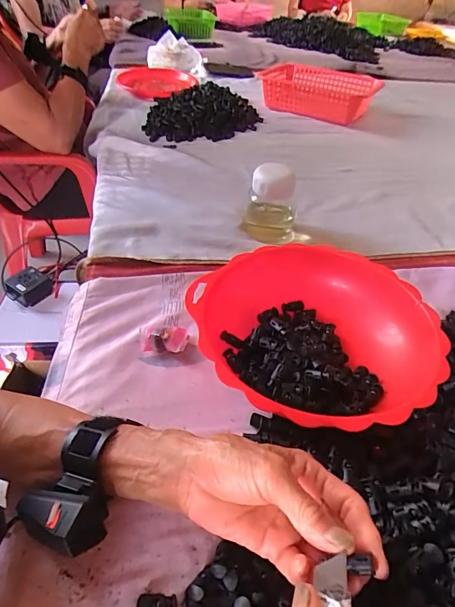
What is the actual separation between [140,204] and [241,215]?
176 millimetres

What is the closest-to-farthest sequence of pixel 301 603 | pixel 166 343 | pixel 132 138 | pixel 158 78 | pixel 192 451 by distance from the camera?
pixel 301 603, pixel 192 451, pixel 166 343, pixel 132 138, pixel 158 78

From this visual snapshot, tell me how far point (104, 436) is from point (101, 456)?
15mm

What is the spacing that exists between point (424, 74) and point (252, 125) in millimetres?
986

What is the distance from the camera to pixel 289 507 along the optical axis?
23.5 centimetres

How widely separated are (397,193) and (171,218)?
0.425 metres

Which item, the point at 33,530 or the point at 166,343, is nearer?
the point at 33,530

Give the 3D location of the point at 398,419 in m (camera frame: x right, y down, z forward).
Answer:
(0.142, 0.096, 0.325)

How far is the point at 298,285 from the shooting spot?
48.4 centimetres

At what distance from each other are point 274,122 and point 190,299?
72.7 centimetres

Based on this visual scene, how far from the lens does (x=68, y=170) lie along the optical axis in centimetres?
86.4

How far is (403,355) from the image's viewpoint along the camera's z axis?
1.281 feet

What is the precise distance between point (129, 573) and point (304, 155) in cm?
79.4

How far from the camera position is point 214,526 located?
0.848 feet

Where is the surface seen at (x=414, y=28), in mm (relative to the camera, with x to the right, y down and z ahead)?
(891, -1307, 1870)

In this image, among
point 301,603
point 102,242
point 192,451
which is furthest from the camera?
point 102,242

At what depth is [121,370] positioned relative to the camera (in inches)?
16.69

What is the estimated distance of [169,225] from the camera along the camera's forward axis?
0.627 meters

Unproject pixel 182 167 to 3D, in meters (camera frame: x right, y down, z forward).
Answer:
(-0.090, -0.269, 0.777)

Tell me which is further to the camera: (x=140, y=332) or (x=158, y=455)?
(x=140, y=332)

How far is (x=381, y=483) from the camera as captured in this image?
31.7cm

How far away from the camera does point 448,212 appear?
702 mm

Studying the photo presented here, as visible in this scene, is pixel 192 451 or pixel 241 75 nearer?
pixel 192 451
